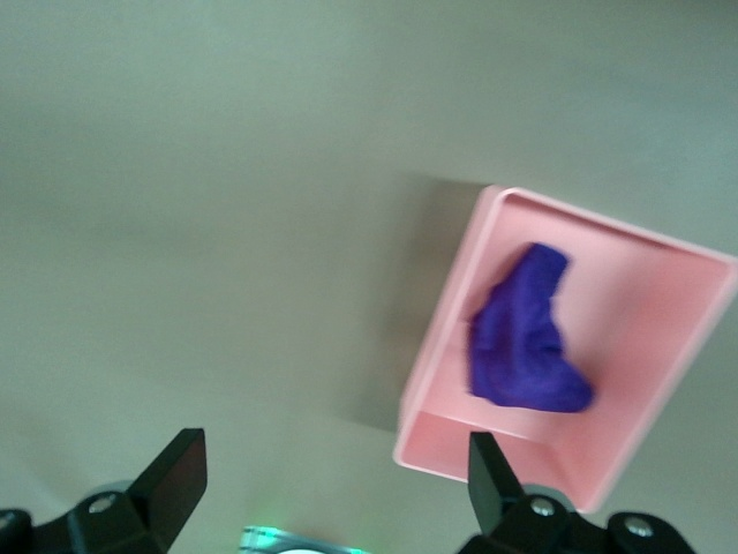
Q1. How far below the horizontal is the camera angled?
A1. 70 deg.

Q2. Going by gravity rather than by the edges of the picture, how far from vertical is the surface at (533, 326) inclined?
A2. 69 deg.

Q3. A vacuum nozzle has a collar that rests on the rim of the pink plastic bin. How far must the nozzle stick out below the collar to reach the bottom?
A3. 93 mm.

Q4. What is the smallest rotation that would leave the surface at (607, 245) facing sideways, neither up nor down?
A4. 89 deg.

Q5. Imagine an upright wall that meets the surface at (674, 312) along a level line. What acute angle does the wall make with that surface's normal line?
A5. 88 deg.

